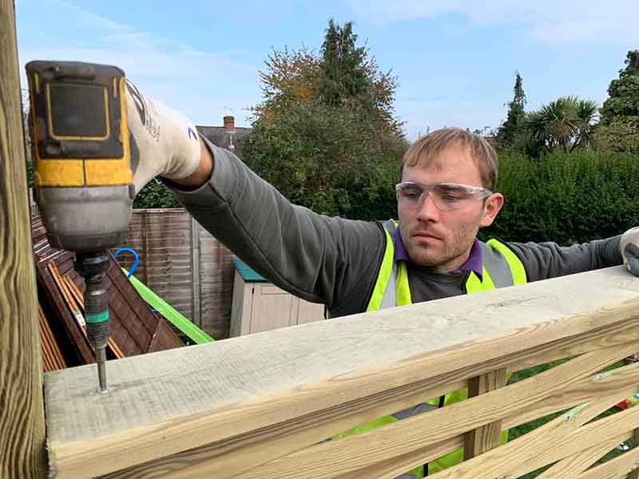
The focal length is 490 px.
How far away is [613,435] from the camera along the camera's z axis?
1.41m

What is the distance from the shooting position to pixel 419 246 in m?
1.65

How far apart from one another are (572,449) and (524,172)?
7.12 meters

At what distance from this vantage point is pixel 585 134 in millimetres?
16109

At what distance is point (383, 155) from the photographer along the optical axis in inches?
447

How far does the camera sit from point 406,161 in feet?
5.92

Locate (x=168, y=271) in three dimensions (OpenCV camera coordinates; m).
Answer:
(-2.06, 0.44, 6.69)

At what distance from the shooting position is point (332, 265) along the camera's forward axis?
5.24 feet

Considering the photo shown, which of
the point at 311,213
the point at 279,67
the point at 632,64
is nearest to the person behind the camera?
the point at 311,213

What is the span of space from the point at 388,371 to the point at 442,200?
957 mm

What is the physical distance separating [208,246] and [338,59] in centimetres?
1581

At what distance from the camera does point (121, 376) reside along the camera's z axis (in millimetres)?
750

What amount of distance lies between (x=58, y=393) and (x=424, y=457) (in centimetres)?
69

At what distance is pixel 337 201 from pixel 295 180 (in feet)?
3.05

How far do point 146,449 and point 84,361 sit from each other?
1882 millimetres

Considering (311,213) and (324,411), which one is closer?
(324,411)

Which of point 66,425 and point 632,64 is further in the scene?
point 632,64

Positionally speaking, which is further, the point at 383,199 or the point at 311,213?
the point at 383,199

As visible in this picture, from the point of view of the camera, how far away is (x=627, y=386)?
1.42 m

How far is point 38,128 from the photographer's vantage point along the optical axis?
63cm

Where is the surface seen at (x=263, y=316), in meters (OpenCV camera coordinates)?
(-0.66, 0.90, 5.71)

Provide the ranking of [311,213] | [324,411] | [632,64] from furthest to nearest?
[632,64]
[311,213]
[324,411]

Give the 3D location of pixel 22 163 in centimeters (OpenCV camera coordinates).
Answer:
(-36, -9, 59)
